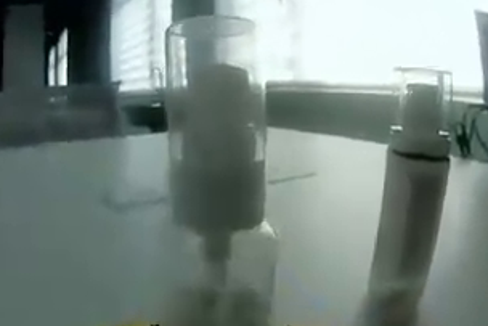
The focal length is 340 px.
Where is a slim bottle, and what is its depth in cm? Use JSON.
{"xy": [222, 259], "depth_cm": 8.8}
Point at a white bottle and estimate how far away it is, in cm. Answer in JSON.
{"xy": [418, 143], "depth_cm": 13.5}
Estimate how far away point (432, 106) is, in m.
0.131
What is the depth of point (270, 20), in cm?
179.3
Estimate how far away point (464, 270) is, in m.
0.183
